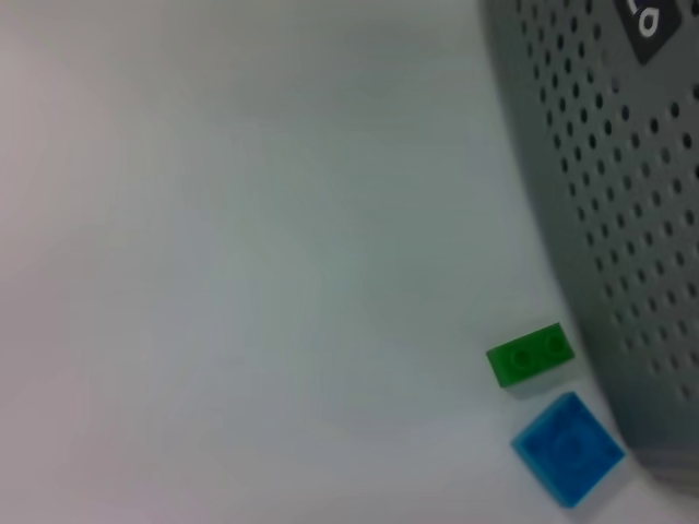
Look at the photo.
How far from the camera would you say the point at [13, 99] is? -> 10.6 inches.
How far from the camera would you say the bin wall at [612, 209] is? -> 9.2 inches.
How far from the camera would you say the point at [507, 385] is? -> 10.7 inches.
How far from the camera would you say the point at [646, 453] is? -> 10.1 inches.
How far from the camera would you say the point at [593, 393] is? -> 11.0 inches.
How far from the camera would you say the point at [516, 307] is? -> 11.2 inches.
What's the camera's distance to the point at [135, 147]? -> 10.7 inches.
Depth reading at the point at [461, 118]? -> 12.0 inches.
